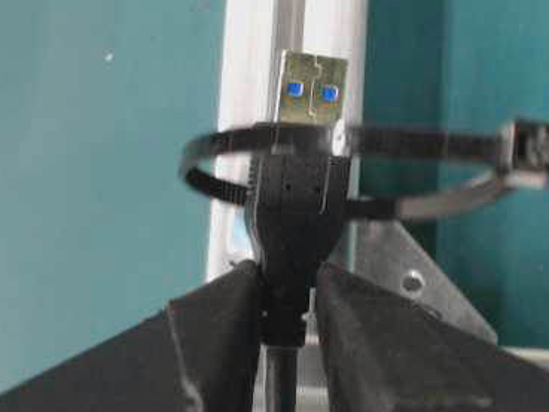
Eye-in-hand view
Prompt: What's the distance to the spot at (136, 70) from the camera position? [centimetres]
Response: 23.4 cm.

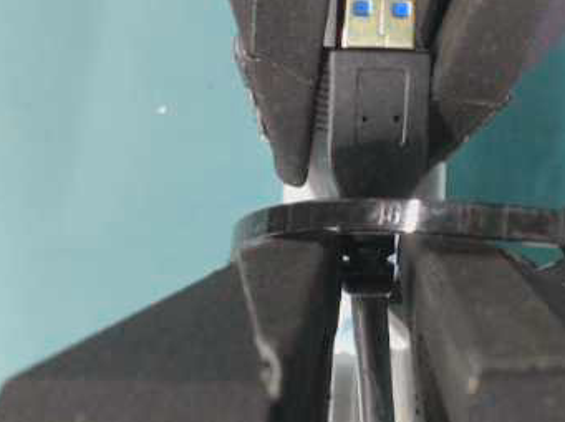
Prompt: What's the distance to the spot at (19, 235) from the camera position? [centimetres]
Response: 22.6 cm.

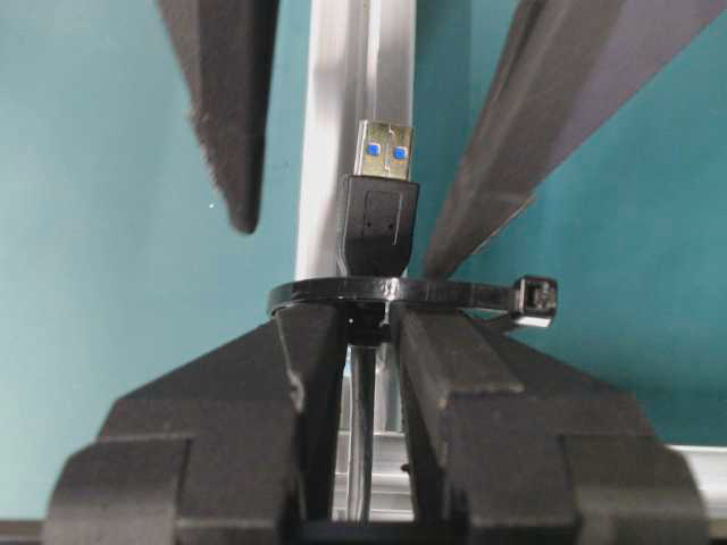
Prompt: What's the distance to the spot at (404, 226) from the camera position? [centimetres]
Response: 16.2 cm.

